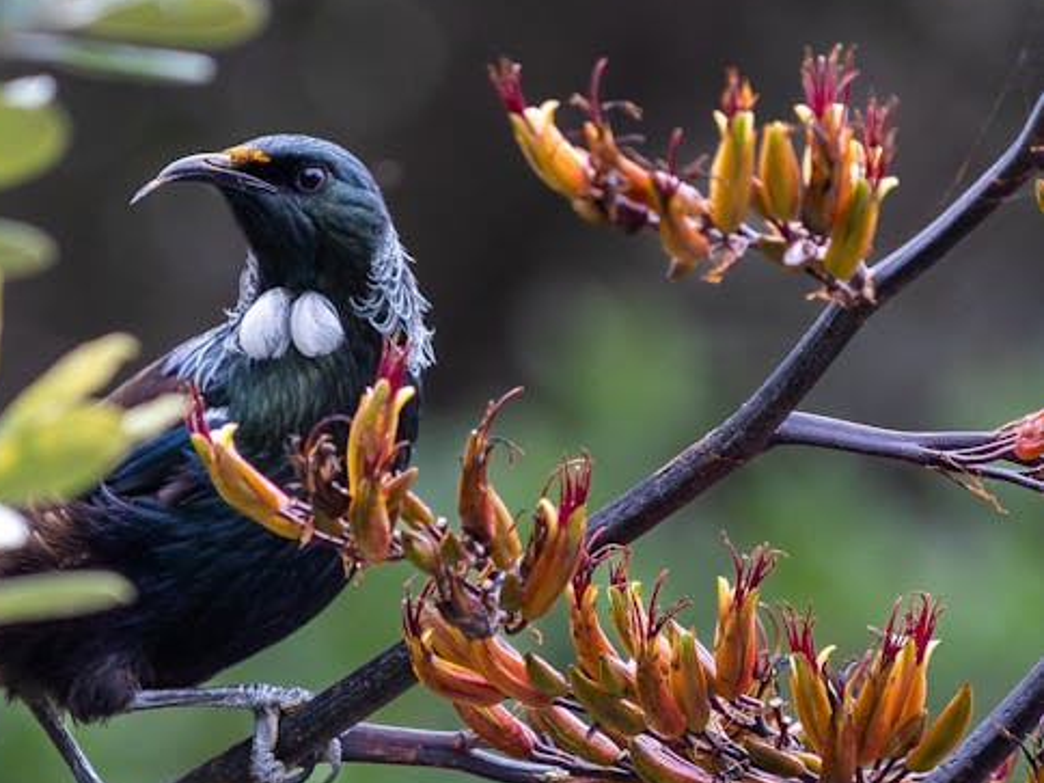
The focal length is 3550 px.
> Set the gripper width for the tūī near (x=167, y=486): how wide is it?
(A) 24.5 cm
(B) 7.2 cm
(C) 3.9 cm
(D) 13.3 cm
B
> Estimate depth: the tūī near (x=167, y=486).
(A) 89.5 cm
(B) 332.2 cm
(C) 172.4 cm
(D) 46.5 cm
A
